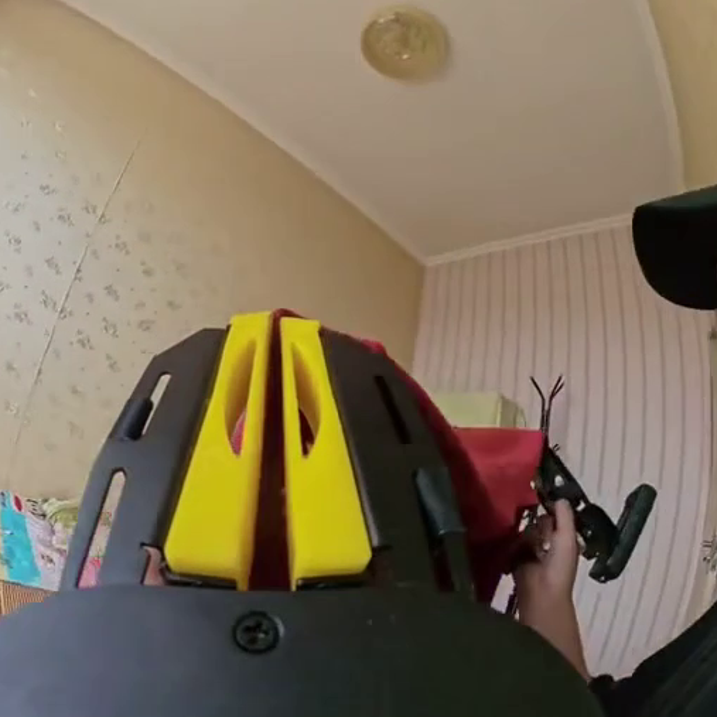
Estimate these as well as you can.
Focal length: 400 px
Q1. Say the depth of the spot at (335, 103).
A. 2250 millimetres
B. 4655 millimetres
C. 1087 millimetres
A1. A. 2250 millimetres

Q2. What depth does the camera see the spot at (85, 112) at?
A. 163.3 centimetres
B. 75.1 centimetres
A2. A. 163.3 centimetres

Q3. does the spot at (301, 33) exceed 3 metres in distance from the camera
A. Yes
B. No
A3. B. No

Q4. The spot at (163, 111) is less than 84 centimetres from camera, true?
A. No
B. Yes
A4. A. No

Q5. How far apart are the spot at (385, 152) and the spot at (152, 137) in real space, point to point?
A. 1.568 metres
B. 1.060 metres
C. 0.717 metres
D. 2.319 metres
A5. A. 1.568 metres

